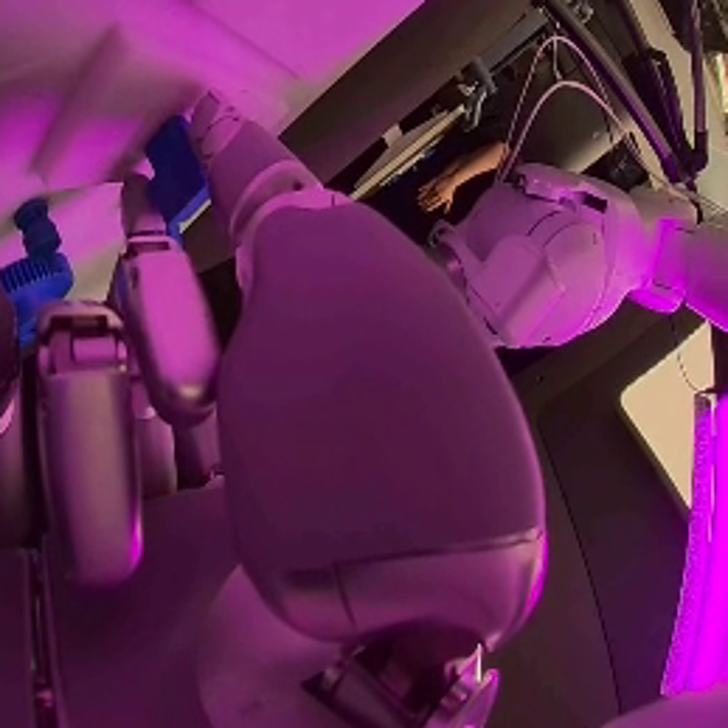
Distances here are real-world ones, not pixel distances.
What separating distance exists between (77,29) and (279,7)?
64mm

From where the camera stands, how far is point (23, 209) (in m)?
0.09

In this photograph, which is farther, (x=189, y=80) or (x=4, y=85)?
(x=189, y=80)

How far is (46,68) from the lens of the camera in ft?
0.17

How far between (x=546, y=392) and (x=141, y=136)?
3.15 m

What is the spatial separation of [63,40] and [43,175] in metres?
0.04

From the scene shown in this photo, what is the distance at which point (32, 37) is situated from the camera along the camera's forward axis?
0.141 feet

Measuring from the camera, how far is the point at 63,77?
0.194 ft

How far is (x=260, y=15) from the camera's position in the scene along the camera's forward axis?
0.09 meters

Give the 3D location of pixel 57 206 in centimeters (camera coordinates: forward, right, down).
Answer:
(10.3, -11.3, -4.5)

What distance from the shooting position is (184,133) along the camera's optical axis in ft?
0.33

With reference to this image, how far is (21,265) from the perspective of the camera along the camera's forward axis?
4.32 inches

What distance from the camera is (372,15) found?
147 millimetres

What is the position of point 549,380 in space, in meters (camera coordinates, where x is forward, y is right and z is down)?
(2.952, 1.469, 0.152)

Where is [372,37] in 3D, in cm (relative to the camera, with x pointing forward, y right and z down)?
(17.3, 1.3, -13.6)

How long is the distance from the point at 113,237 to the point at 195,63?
4.72 inches

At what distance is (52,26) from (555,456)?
2.66m

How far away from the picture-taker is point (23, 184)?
0.08m

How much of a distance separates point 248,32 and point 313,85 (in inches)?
3.58
